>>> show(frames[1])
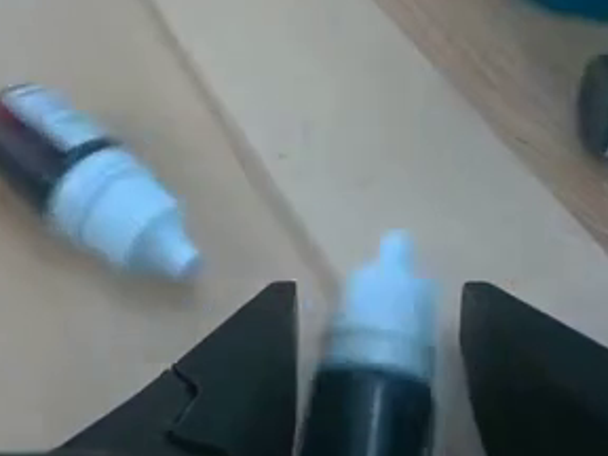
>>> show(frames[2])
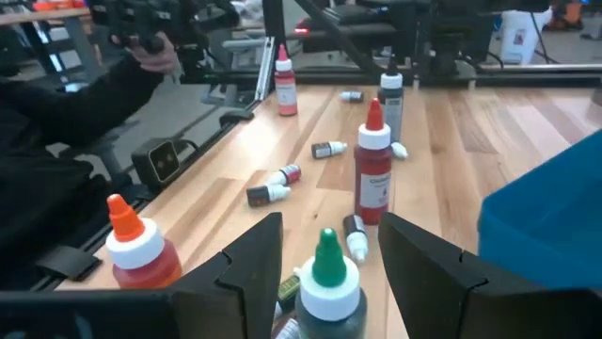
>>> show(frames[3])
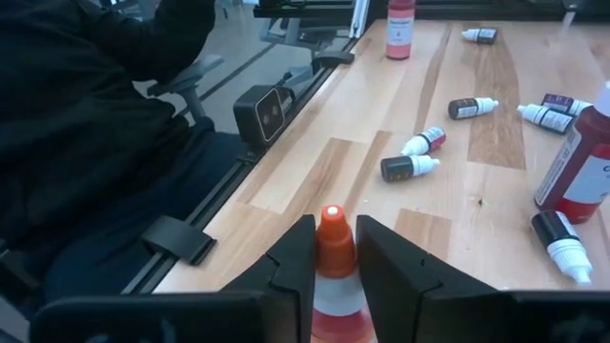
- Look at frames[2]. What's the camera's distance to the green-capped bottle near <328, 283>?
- 13.0 centimeters
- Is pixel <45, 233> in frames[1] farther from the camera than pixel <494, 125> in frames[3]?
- no
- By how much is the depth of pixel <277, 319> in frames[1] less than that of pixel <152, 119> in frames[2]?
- 260.4 centimeters
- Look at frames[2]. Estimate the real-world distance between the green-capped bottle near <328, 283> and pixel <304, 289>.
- 1.1 centimeters
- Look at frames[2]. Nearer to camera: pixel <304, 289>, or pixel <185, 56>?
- pixel <304, 289>
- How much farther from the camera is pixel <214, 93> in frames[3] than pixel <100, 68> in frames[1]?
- 214.2 centimeters
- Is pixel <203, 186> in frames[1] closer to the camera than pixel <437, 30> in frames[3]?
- yes
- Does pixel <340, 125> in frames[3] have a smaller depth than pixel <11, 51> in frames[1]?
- no
